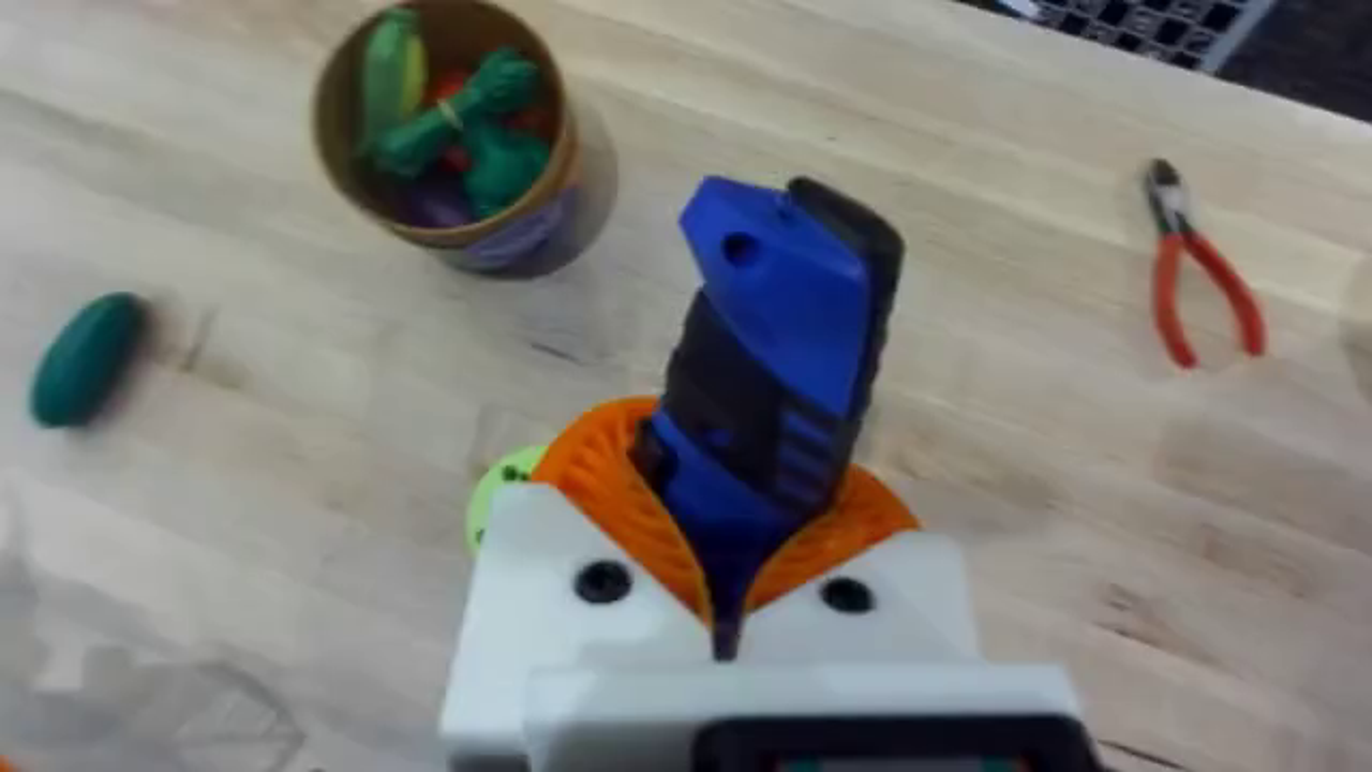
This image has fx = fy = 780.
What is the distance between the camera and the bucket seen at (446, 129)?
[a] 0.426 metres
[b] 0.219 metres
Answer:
[a] 0.426 metres
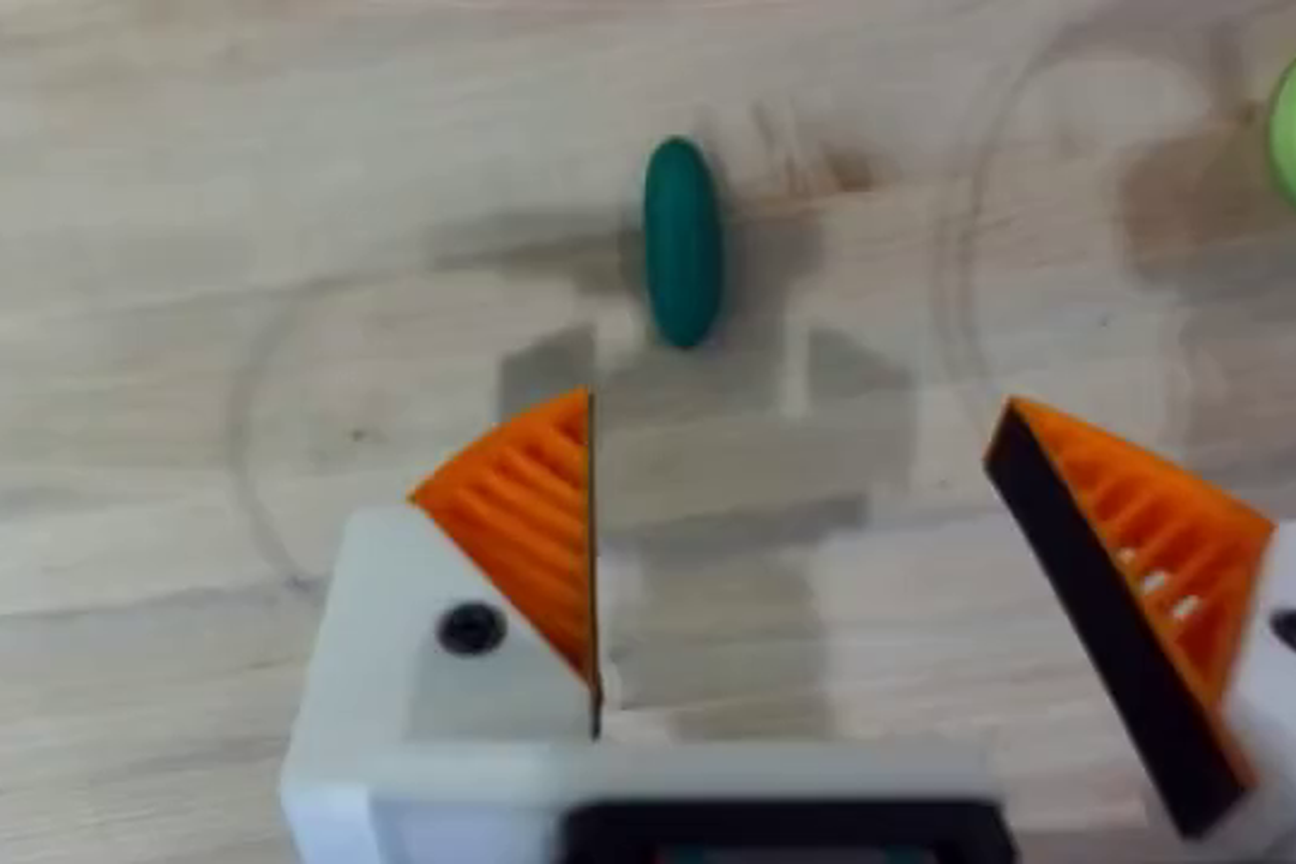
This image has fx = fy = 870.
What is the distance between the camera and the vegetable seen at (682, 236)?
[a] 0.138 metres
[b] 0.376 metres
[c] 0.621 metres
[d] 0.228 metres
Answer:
[b] 0.376 metres
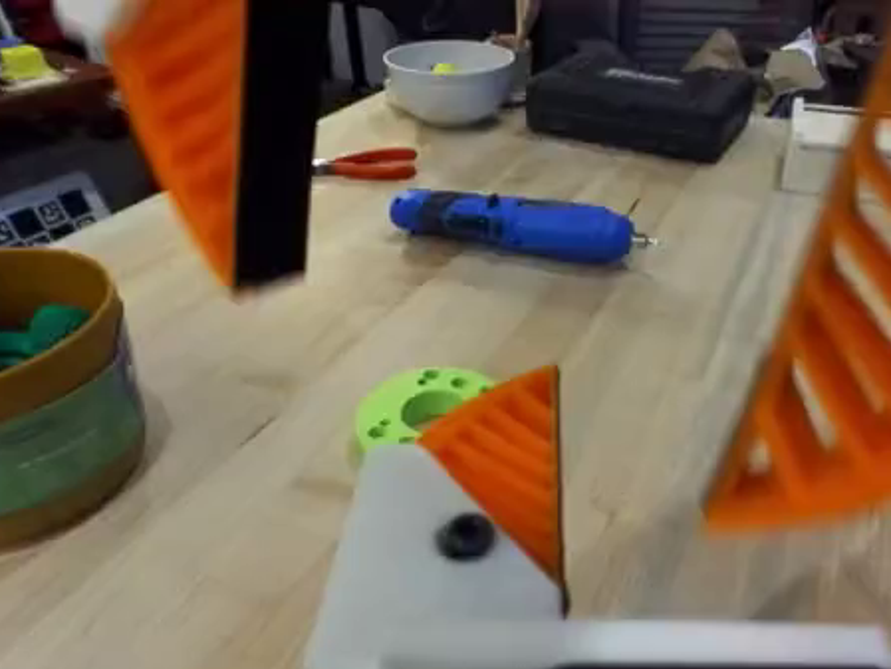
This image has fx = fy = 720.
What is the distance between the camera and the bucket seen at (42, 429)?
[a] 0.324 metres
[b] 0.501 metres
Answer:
[a] 0.324 metres
